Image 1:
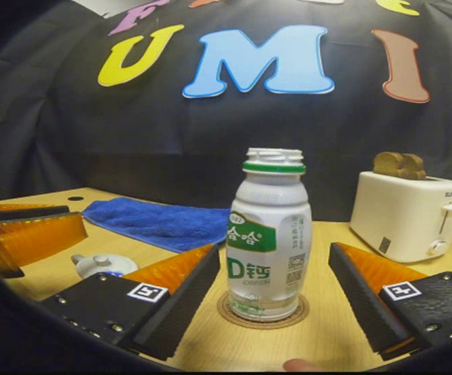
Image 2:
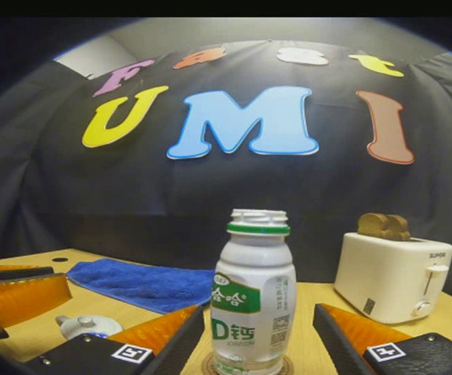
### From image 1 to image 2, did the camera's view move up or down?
Up

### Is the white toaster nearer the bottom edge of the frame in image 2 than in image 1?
Yes

